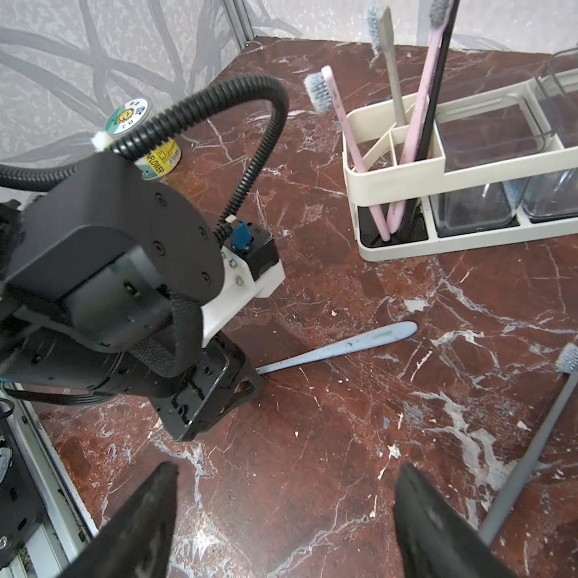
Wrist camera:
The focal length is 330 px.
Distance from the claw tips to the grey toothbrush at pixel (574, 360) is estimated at 26.9 cm.
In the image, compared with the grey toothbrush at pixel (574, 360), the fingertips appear lower.
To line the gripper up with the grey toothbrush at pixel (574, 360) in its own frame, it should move 22.1 cm right and 6.6 cm down.
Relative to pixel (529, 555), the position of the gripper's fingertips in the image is higher.
